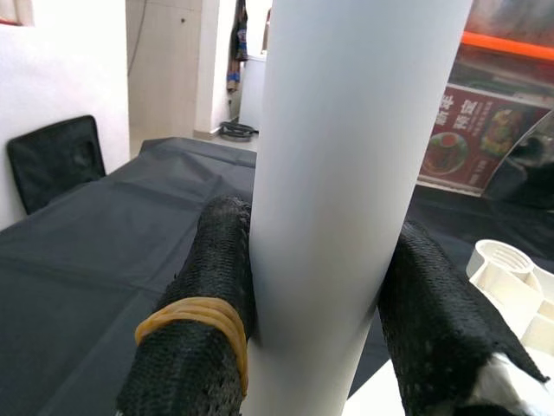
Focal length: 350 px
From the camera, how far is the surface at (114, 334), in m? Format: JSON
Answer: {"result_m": 0.259}
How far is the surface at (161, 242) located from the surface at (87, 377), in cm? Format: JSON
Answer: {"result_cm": 16.6}
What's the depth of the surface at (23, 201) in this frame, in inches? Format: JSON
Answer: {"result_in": 37.1}
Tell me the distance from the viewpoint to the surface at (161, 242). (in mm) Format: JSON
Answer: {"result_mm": 376}
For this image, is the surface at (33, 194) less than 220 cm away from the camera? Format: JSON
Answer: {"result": true}
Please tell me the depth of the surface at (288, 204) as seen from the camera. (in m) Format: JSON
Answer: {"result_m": 0.064}
